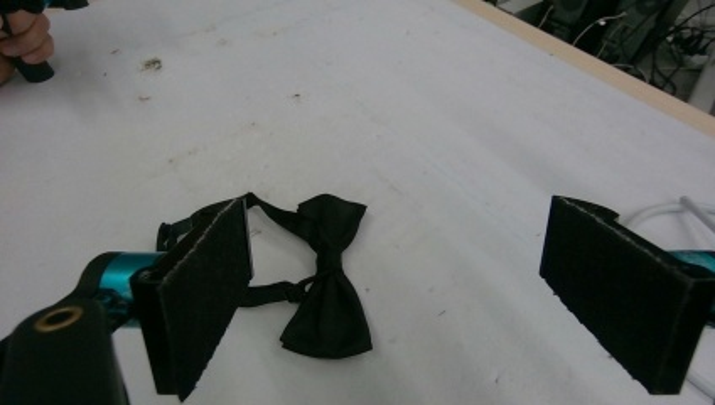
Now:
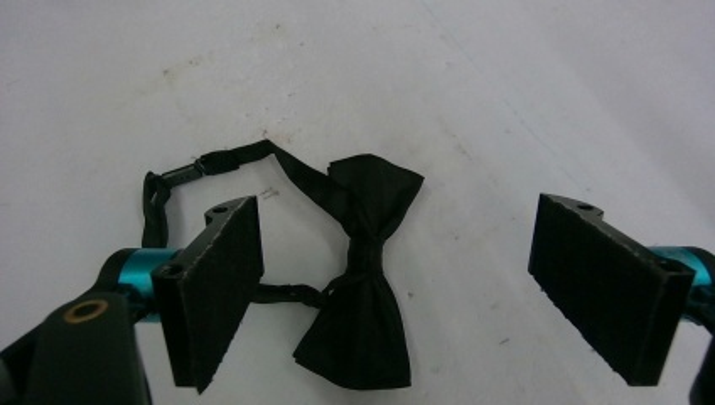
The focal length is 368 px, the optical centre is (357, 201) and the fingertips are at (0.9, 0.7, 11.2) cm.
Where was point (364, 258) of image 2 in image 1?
[327, 260]
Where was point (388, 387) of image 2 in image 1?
[354, 353]
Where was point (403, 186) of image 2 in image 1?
[352, 213]
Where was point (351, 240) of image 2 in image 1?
[317, 253]
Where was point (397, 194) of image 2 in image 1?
[348, 218]
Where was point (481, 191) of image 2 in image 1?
[410, 213]
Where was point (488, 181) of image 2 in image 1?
[414, 206]
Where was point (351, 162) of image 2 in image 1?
[313, 201]
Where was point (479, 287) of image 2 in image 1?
[418, 278]
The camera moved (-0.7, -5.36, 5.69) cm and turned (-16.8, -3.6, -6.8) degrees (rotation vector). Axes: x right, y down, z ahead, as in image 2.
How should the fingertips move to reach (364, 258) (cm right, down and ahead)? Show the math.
Same point in image 1: (327, 260)
Lens distortion: small
Corrected for the turn = (327, 260) rotated by (16.8, 3.6, 6.8) degrees = (350, 149)
Parallax in y = 149 - 258 = -109 px
Pixels from centre = 149 - 201 = -52 px
Depth = (focal length * move down - pixels from centre * move ahead) / parallax = (368 * (-5.36) - (-52) * 5.69) / (-109) = (-1972.48 - (-295.88)) / (-109) = -1676.6 / (-109) = 15.4 cm
Right of the camera = (x - centre x) * depth / focal length = (364 - 357) * 15.4 / 368 = 0.3 cm
Down from the camera = (y - centre y) * depth / focal length = (258 - 201) * 15.4 / 368 = 2.4 cm
Offset = (right, down, depth) - fingertips = (0.3, 2.4, 15.4) - (0.9, 0.7, 11.2) = (-0.6, 1.7, 4.2) cm
Between the fingers? no
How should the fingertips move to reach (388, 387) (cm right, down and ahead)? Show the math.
Same point in image 1: (354, 353)
Lens distortion: small
Corrected for the turn = (354, 353) rotated by (16.8, 3.6, 6.8) degrees = (366, 238)
Parallax in y = 238 - 387 = -149 px
Pixels from centre = 238 - 201 = 37 px
Depth = (focal length * move down - pixels from centre * move ahead) / parallax = (368 * (-5.36) - 37 * 5.69) / (-149) = (-1972.48 - 210.53) / (-149) = -2183.01 / (-149) = 14.7 cm
Right of the camera = (x - centre x) * depth / focal length = (388 - 357) * 14.7 / 368 = 1.2 cm
Down from the camera = (y - centre y) * depth / focal length = (387 - 201) * 14.7 / 368 = 7.4 cm
Offset = (right, down, depth) - fingertips = (1.2, 7.4, 14.7) - (0.9, 0.7, 11.2) = (0.3, 6.7, 3.5) cm
Between the fingers? no
